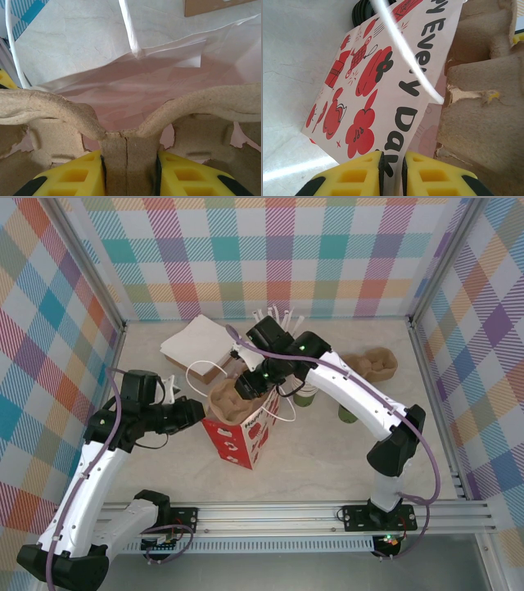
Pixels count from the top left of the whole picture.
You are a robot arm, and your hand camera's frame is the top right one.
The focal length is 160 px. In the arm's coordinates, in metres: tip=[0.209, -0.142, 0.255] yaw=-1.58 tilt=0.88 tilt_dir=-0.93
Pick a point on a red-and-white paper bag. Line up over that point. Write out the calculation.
Red-and-white paper bag: pixel (373, 81)
Going straight down, the gripper lands at: (391, 158)
Error right in the image ≈ 0.026 m (as if seen from straight overhead; perspective puts the point's pixel left of the landing spot)
Error up in the image ≈ 0.053 m
Image right, in the arm's axes = (cos(yaw), sin(yaw)) = (cos(-1.58), sin(-1.58)) = (-0.009, -1.000)
Image up, in the arm's axes = (-sin(yaw), cos(yaw)) = (1.000, -0.009)
Move = error right × image right + error up × image up = 0.026 × (-0.009, -1.000) + 0.053 × (1.000, -0.009) = (0.053, -0.026) m
New position = tip + move = (0.209, -0.142) + (0.053, -0.026) = (0.262, -0.168) m
Distance to move = √(0.053² + (-0.026)²) = 0.059 m
Already lined up (within 0.02 m)? 0.059 ≥ 0.02, so no
